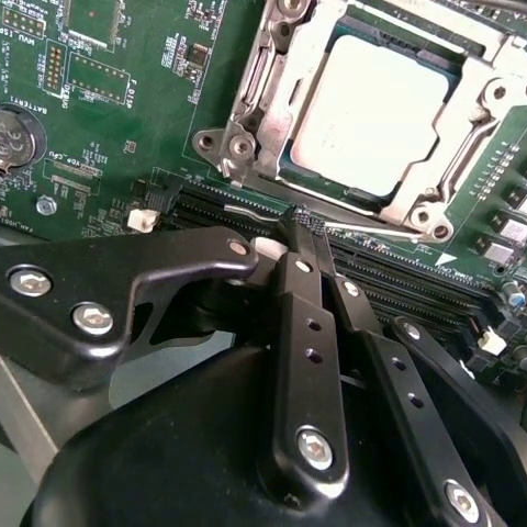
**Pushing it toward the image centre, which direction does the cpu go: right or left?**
left

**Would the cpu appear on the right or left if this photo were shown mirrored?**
left

